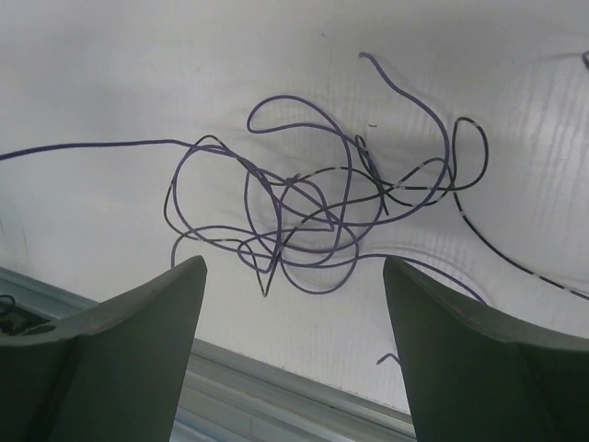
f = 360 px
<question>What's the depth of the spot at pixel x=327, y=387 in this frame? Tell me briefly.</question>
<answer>The spot at pixel x=327, y=387 sits 0.265 meters from the camera.</answer>
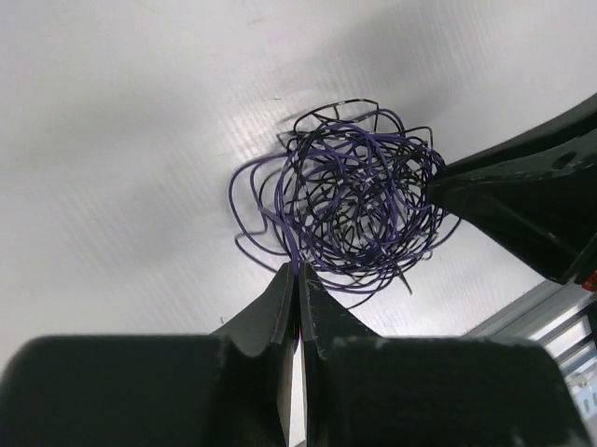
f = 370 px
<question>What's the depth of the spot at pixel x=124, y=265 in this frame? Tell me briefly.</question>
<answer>The spot at pixel x=124, y=265 sits 0.216 meters from the camera.</answer>
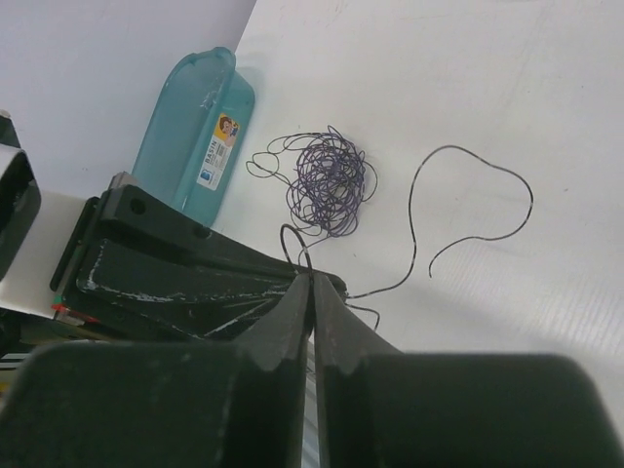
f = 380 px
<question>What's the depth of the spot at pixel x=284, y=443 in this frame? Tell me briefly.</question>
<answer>The spot at pixel x=284, y=443 sits 0.061 meters from the camera.</answer>
